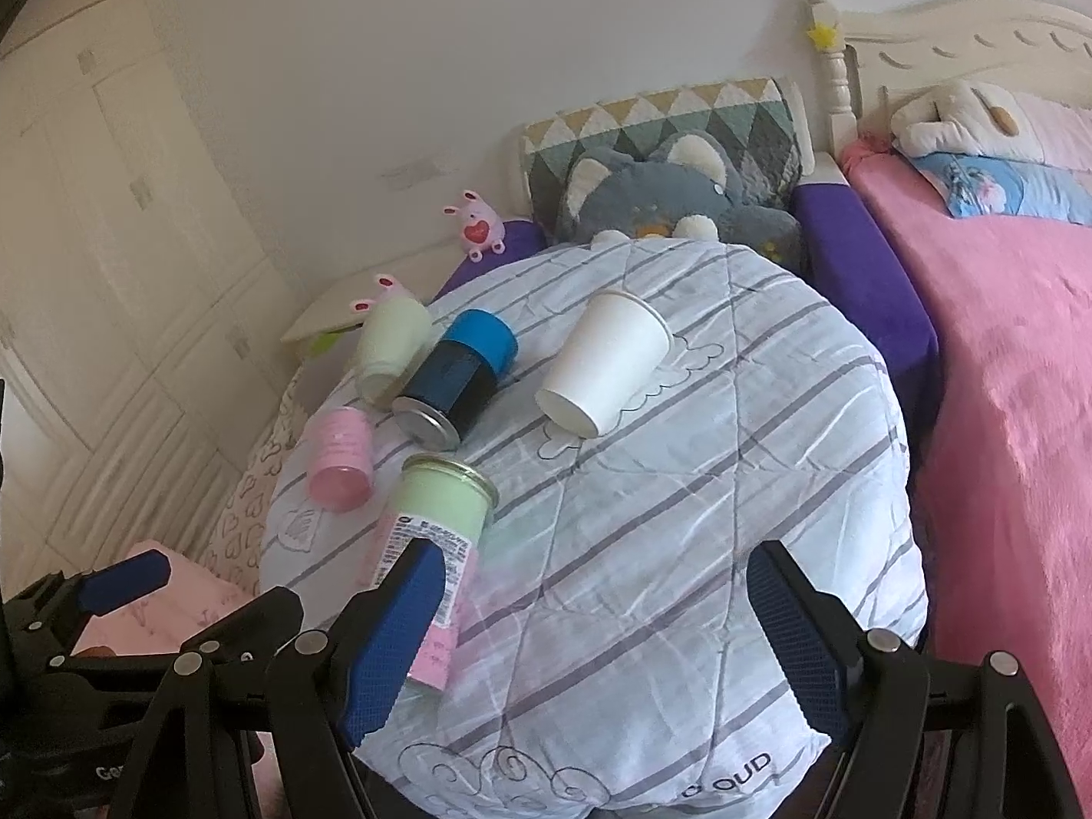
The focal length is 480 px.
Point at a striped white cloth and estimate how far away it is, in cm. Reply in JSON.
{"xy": [617, 692], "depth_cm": 20.4}
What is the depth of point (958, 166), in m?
0.635
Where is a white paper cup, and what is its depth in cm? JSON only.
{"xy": [612, 350], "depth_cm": 31.0}
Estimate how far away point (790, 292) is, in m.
0.380
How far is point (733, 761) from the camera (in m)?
0.180
